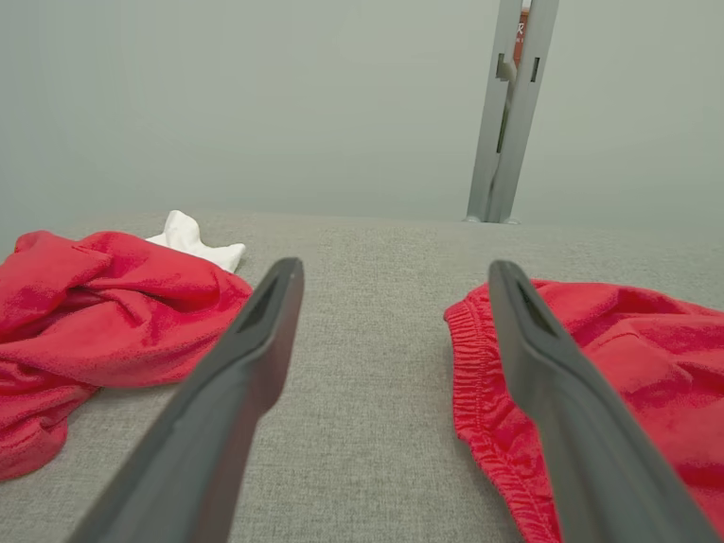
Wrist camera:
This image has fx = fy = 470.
The camera sees point (363, 69) at a depth of 66 centimeters.
From the lens, point (102, 219) is about 46 centimeters away.
Comparing point (634, 511) with point (296, 525), the object at greater depth is point (296, 525).
Relative to the camera, point (106, 356) sits at a depth of 24 centimeters.
In camera coordinates, point (219, 98) has a depth of 69 centimeters.
From where the picture was taken, point (410, 529) is about 20 centimeters away.
